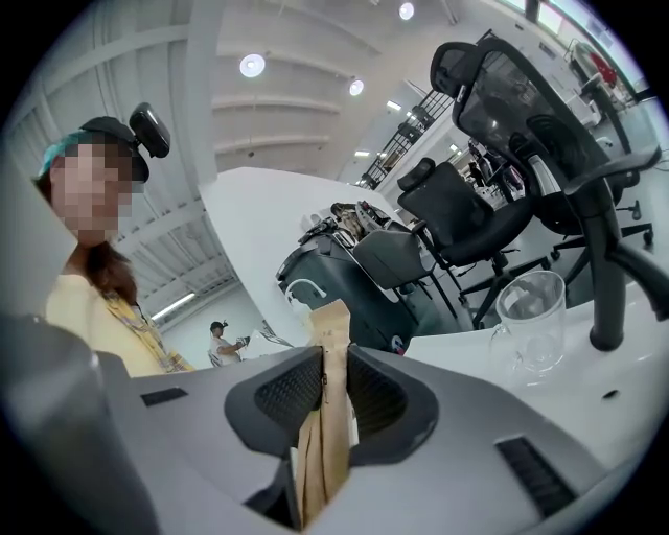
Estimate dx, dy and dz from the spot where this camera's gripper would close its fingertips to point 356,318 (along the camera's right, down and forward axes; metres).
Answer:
(0.141, 0.265, 0.887)

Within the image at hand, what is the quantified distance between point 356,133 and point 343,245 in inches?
223.13

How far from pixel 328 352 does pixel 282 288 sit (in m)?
1.27

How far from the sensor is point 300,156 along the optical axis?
5.30 m

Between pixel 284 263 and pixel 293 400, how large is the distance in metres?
1.09

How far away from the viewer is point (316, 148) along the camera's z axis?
211.21 inches

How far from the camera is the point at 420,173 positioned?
105.1 centimetres

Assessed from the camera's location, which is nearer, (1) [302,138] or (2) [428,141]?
(2) [428,141]

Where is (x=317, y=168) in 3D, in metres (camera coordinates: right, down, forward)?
(-0.847, -4.468, 6.295)

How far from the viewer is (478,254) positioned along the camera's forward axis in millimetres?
525

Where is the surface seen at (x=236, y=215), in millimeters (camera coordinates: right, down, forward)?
(-1125, -605, 1563)

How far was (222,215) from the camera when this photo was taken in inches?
54.58

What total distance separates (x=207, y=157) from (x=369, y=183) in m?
5.62

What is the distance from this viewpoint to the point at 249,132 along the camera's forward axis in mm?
3469

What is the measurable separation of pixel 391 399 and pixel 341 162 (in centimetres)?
697.7

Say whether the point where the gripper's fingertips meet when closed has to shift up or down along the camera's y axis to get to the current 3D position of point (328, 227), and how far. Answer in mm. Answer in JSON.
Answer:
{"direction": "up", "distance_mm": 388}

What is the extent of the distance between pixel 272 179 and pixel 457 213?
3.05m

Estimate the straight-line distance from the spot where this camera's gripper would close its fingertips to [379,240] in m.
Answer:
0.87

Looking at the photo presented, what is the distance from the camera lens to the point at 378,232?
87.6cm

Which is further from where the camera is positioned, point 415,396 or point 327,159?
point 327,159

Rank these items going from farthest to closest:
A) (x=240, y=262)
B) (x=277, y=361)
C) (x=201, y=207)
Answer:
(x=201, y=207), (x=240, y=262), (x=277, y=361)

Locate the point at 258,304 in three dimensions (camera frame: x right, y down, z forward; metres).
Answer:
(-0.633, 0.289, 1.197)

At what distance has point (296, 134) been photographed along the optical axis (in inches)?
175.09

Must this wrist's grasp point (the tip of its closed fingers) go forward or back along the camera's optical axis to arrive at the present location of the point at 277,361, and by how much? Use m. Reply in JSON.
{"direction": "back", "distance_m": 0.030}

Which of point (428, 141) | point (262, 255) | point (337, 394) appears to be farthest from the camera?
point (428, 141)

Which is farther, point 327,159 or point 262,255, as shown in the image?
point 327,159

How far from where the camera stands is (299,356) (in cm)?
8.6
